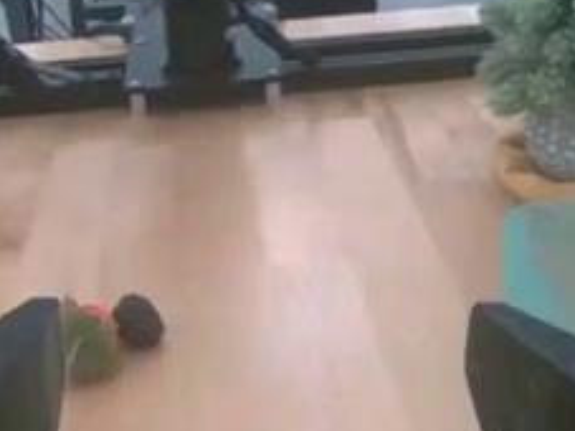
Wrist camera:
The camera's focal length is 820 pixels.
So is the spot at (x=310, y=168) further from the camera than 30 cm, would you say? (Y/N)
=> Y.
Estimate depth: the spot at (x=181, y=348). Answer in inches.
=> 15.7 in, roughly.
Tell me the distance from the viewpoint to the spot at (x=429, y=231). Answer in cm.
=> Estimated at 48.7 cm.
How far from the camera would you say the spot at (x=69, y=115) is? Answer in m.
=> Depth: 0.653 m.
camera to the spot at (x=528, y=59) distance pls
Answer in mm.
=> The spot at (x=528, y=59) sits about 463 mm away.
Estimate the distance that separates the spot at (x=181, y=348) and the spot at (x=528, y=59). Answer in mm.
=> Looks like 246 mm.
